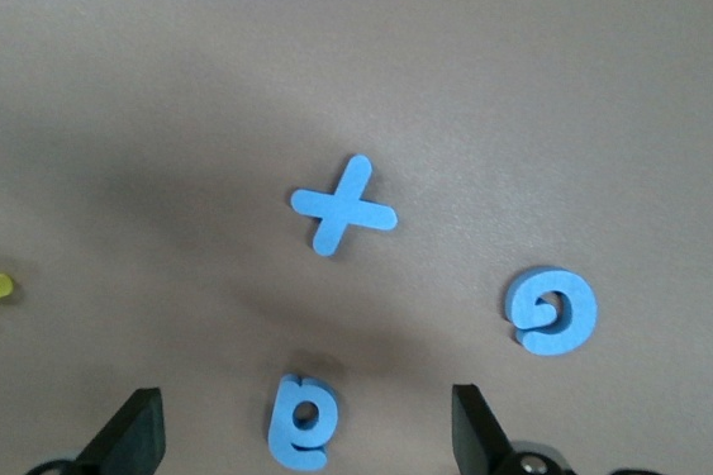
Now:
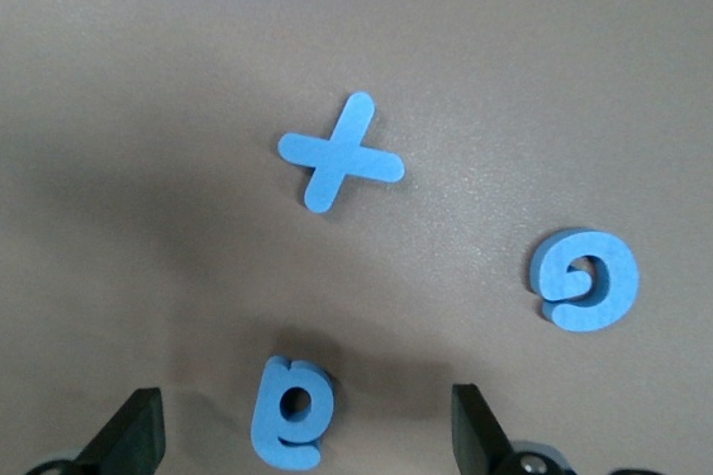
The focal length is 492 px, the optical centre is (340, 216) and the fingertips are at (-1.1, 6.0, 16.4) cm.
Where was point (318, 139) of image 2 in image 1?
[324, 195]
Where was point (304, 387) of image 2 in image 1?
[313, 401]
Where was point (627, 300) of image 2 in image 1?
[588, 328]
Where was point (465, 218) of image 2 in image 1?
[450, 258]
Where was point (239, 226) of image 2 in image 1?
[258, 265]
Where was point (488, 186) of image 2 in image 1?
[469, 231]
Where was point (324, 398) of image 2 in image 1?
[330, 410]
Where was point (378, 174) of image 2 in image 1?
[375, 223]
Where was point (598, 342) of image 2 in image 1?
[563, 364]
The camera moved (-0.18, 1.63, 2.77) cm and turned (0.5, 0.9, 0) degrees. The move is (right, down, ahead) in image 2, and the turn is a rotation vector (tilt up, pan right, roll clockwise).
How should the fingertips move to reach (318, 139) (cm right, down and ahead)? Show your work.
Same point in image 1: (324, 195)
Lens distortion: small
With the camera's turn undone = (324, 195) rotated by (-0.5, -0.9, 0) degrees = (316, 199)
Shift in y = 199 - 139 = 60 px
Pixels from centre = 199 - 216 = -17 px
Depth = (focal length * move down - pixels from centre * move ahead) / shift = (492 * 1.63 - (-17) * 2.77) / 60 = (801.96 - (-47.09)) / 60 = 849.05 / 60 = 14.2 cm
Right of the camera = (x - centre x) * depth / focal length = (318 - 340) * 14.2 / 492 = -0.6 cm
Down from the camera = (y - centre y) * depth / focal length = (139 - 216) * 14.2 / 492 = -2.2 cm
Offset = (right, down, depth) - fingertips = (-0.6, -2.2, 14.2) - (-1.1, 6.0, 16.4) = (0.5, -8.2, -2.2) cm
Between the fingers? no
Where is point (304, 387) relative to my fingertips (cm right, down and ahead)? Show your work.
Same point in image 1: (313, 401)
Lens distortion: small
With the camera's turn undone = (313, 401) rotated by (-0.5, -0.9, 0) degrees = (305, 406)
Shift in y = 406 - 387 = 19 px
Pixels from centre = 406 - 216 = 190 px
Depth = (focal length * move down - pixels from centre * move ahead) / shift = (492 * 1.63 - 190 * 2.77) / 19 = (801.96 - 526.3) / 19 = 275.66 / 19 = 14.5 cm
Right of the camera = (x - centre x) * depth / focal length = (304 - 340) * 14.5 / 492 = -1.1 cm
Down from the camera = (y - centre y) * depth / focal length = (387 - 216) * 14.5 / 492 = 5.0 cm
Offset = (right, down, depth) - fingertips = (-1.1, 5.0, 14.5) - (-1.1, 6.0, 16.4) = (0.0, -1.0, -1.9) cm
Between the fingers? maybe
